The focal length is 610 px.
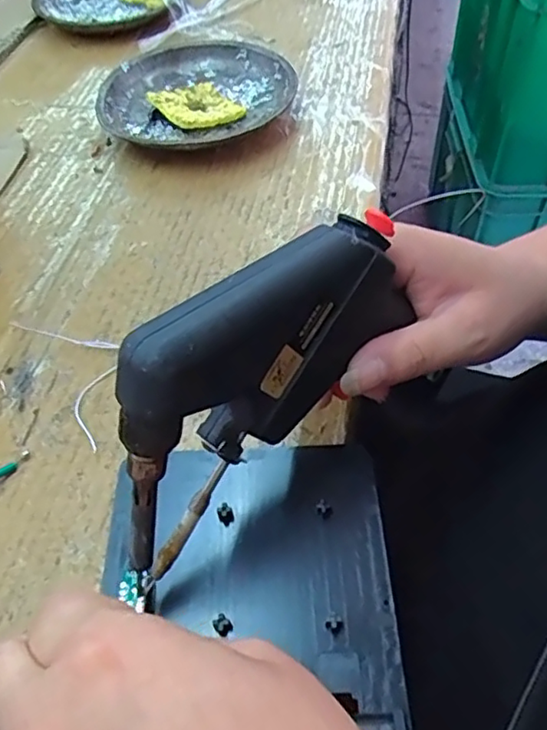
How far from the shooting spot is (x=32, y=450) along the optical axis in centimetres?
28.9

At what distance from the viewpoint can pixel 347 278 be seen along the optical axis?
216 mm

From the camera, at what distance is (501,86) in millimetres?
964

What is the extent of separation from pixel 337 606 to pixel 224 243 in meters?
0.219

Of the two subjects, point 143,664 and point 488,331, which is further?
point 488,331

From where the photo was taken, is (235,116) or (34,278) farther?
(235,116)

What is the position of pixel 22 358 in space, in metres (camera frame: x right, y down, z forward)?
(-0.134, -0.004, 0.324)

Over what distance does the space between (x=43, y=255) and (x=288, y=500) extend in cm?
22.2

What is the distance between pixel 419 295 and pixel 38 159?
12.66 inches

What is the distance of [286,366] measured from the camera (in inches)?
8.36

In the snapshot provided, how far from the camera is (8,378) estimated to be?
1.038 feet

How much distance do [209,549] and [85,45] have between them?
0.500 meters

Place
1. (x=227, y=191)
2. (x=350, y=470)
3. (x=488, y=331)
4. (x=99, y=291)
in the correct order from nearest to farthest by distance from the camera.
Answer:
(x=488, y=331)
(x=350, y=470)
(x=99, y=291)
(x=227, y=191)

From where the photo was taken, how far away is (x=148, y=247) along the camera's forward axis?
376 millimetres

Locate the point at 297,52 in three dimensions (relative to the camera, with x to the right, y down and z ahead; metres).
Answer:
(0.021, -0.277, 0.526)

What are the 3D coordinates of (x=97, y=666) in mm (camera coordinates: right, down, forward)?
(-40, 68, 143)

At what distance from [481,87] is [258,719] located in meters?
1.156

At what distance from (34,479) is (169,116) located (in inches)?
11.13

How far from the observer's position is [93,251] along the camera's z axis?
0.377 m

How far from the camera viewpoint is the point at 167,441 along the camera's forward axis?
189 mm

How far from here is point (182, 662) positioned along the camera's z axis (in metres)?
0.146

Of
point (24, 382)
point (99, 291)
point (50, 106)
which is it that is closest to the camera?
point (24, 382)

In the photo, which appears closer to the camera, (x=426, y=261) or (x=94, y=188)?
(x=426, y=261)
